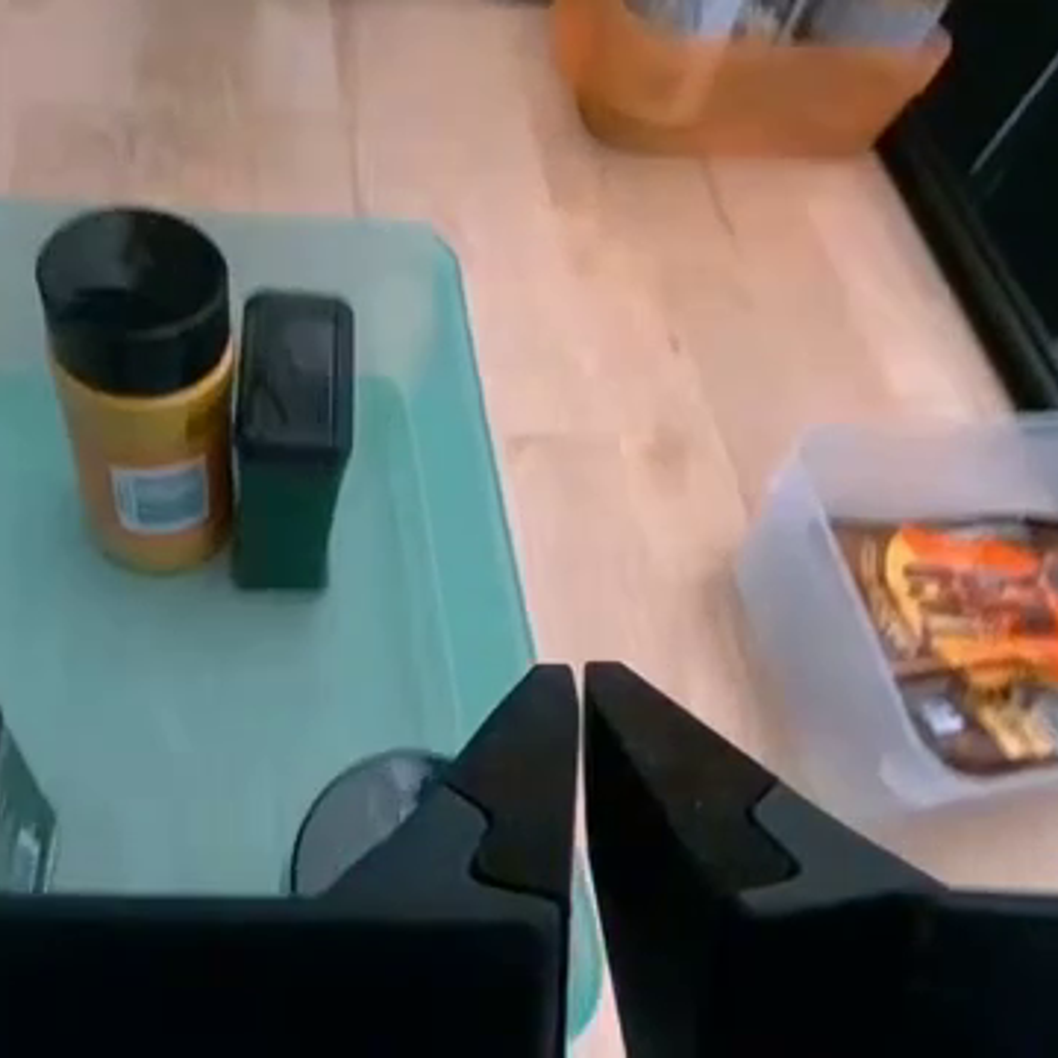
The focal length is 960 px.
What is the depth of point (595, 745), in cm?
8.8
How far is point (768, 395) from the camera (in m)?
0.414
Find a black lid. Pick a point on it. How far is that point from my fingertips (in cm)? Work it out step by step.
Where the fingertips would meet: at (578, 696), depth ≈ 10.9 cm
Black lid: at (130, 265), depth ≈ 22.9 cm
Forward = object depth - fingertip depth = 22.9 - 10.9 = 12.0 cm
Right of the fingertips ≈ -9.6 cm
Down from the fingertips ≈ -8.3 cm
Distance = √(forward² + right² + down²) = √(12.0² + (-9.6)² + (-8.3)²) = 17.5 cm
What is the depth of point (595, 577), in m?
0.346
